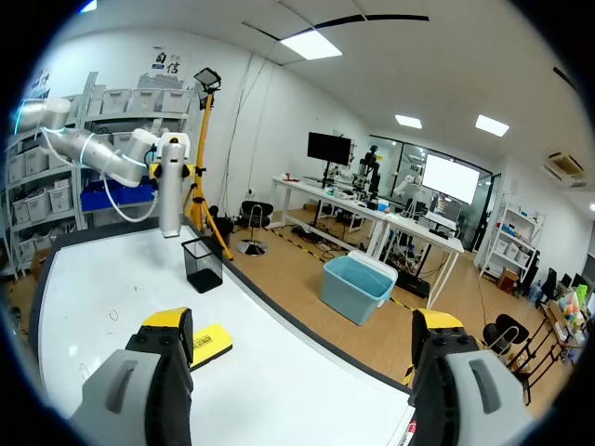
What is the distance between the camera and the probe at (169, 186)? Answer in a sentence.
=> The z-distance from the camera to the probe at (169, 186) is 305 mm.
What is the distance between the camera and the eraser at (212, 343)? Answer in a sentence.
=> The z-distance from the camera to the eraser at (212, 343) is 249 mm.
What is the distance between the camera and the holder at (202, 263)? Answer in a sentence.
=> The z-distance from the camera to the holder at (202, 263) is 362 mm.
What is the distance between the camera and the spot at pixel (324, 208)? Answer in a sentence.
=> The z-distance from the camera to the spot at pixel (324, 208) is 4169 mm.
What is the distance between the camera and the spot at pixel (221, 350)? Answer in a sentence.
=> The z-distance from the camera to the spot at pixel (221, 350) is 247 mm.
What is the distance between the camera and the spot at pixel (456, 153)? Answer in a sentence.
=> The z-distance from the camera to the spot at pixel (456, 153) is 3921 mm.
